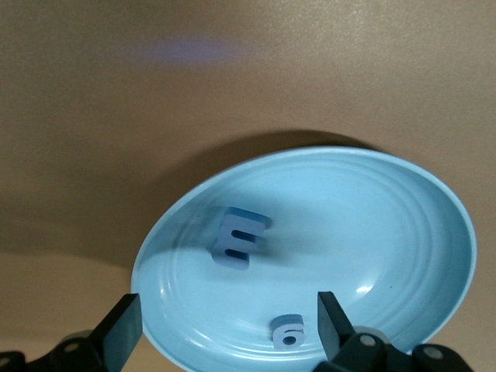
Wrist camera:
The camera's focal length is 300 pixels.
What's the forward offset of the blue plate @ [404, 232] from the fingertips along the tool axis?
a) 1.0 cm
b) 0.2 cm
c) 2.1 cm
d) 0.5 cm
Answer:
c
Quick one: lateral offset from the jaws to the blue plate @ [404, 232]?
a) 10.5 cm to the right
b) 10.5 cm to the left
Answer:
a
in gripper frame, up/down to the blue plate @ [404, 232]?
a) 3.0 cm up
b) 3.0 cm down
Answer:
a
